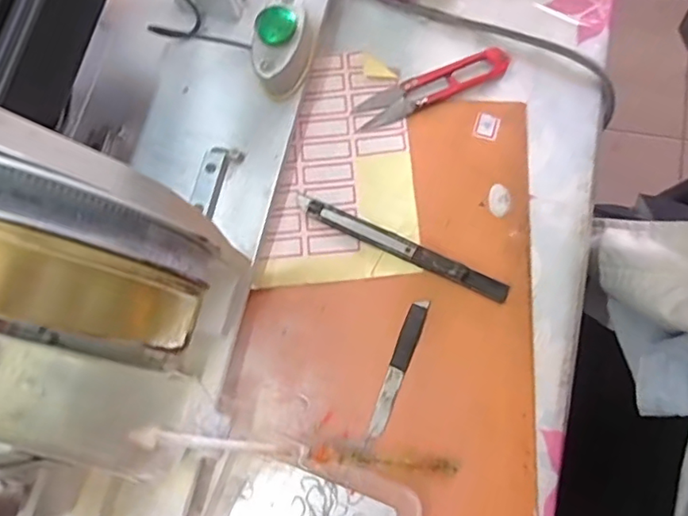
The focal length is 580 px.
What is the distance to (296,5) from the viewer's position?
1.101ft

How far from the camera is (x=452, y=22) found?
370 mm

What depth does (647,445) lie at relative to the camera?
403 mm

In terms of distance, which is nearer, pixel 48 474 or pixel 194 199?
pixel 48 474

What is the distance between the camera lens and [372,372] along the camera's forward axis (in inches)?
12.98

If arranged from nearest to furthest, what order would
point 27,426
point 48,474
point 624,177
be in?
point 48,474 < point 27,426 < point 624,177

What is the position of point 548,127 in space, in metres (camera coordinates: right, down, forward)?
(0.128, -0.081, 0.348)

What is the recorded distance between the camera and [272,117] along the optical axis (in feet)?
1.143

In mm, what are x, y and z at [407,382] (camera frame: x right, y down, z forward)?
(36, 70, 323)

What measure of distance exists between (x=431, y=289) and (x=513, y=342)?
0.055m

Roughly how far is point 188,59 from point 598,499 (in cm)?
39.9

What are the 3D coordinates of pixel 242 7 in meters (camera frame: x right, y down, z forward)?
(-0.063, -0.158, 0.369)

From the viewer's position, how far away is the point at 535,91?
0.354 meters

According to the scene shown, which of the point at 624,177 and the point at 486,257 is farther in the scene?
the point at 624,177

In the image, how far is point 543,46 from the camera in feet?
1.164

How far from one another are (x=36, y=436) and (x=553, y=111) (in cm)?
34.6

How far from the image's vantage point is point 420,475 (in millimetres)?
308

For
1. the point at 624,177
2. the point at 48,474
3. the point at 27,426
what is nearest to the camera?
the point at 48,474

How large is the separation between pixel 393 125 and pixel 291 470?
0.210 m

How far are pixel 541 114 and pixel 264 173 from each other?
0.571 ft

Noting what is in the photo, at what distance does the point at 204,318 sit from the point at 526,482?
0.191m

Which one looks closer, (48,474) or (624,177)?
(48,474)

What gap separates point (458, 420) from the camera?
315 millimetres
